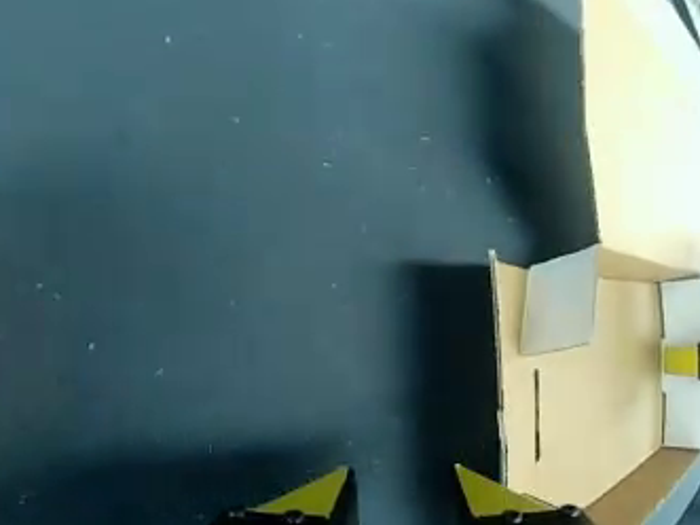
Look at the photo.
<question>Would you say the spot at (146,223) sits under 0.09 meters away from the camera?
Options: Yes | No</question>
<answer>No</answer>
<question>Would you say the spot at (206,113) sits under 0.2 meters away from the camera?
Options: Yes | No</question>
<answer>Yes</answer>
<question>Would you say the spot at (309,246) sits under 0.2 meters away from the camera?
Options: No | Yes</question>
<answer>Yes</answer>
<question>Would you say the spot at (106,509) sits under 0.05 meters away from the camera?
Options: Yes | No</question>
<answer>No</answer>
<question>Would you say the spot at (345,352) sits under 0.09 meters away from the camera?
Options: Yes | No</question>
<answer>No</answer>
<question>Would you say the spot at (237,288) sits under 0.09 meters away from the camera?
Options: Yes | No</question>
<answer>No</answer>
